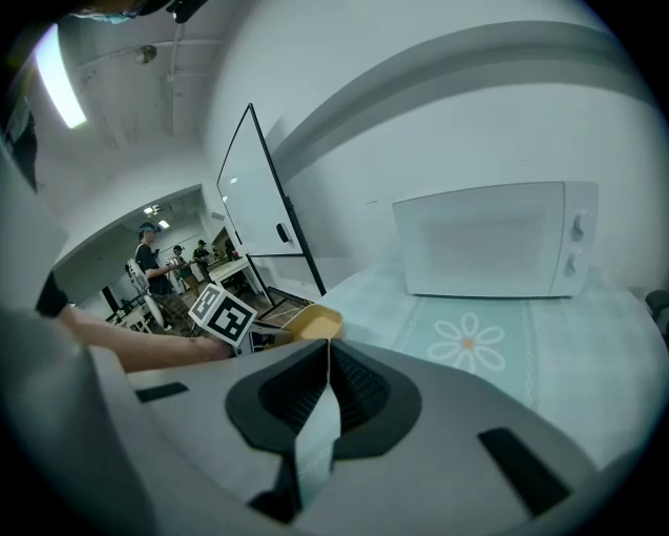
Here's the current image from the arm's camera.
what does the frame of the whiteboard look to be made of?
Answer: black metal, by the look of it
distance camera the spot at column 359, row 169
Answer: Seen from the camera, the spot at column 359, row 169 lies at a depth of 71.7 centimeters.
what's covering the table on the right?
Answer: a pale checked tablecloth with a flower design
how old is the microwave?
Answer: Can't tell its age from the photo.
